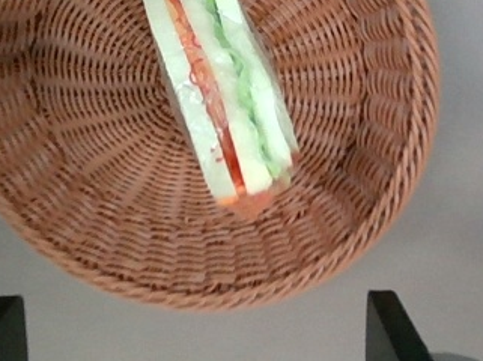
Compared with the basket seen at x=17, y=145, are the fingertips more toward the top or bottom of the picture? The fingertips are nearer the bottom of the picture than the basket seen at x=17, y=145.
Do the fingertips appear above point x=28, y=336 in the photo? Yes.
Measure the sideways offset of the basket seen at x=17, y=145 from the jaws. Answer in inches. 6.1 inches to the left or so.
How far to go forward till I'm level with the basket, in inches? Approximately 8.6 inches.
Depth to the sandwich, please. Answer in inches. Approximately 11.7 inches.
